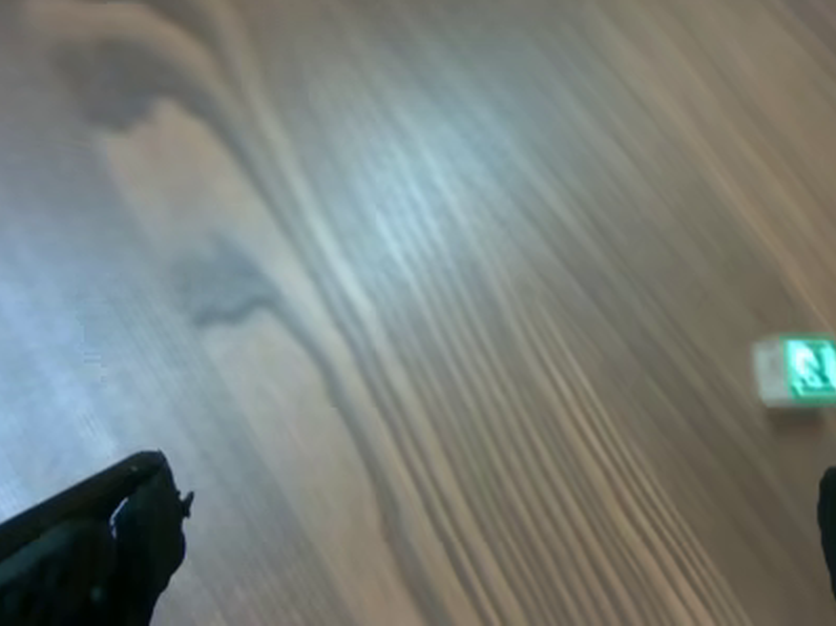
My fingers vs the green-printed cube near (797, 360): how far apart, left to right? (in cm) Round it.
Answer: 14 to the right
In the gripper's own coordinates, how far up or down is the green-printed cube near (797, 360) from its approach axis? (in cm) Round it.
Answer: 12 down
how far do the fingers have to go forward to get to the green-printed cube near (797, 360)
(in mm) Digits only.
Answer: 203
